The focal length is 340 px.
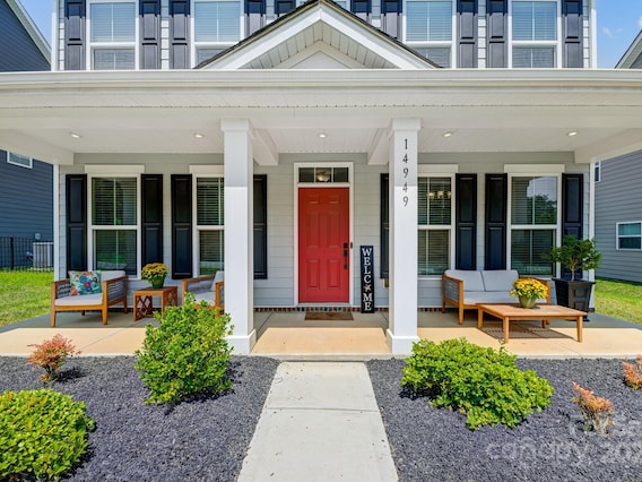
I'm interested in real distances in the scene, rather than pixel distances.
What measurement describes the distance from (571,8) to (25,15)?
1454 centimetres

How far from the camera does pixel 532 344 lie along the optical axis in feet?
12.6

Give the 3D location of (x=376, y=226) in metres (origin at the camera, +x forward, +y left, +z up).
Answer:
(5.48, -0.91, 0.23)

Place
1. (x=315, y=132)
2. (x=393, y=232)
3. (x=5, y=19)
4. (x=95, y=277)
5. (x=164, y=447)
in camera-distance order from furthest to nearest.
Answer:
(x=5, y=19), (x=95, y=277), (x=315, y=132), (x=393, y=232), (x=164, y=447)

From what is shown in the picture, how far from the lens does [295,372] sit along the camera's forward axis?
3.18 m

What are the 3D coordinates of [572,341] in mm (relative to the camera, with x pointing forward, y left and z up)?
(3928, -2952, -1174)

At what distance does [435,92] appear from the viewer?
318cm

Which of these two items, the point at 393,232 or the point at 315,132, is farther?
the point at 315,132

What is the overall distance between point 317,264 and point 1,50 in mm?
11967

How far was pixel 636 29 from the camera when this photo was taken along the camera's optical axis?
8.81 metres

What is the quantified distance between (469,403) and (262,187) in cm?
424

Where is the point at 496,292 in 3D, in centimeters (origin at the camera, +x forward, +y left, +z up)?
(508, -266, -78)

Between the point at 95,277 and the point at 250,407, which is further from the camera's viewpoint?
the point at 95,277

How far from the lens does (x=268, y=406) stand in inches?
101

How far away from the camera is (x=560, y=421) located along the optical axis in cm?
227

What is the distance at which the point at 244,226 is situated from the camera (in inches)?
140

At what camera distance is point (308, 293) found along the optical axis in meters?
5.57

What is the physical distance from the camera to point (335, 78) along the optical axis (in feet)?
10.3

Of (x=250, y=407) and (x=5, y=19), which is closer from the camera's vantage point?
(x=250, y=407)

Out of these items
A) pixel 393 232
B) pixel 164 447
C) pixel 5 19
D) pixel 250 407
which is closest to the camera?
pixel 164 447

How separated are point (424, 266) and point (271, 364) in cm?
325

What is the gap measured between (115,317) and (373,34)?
5249 millimetres

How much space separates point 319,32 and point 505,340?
4.11 metres
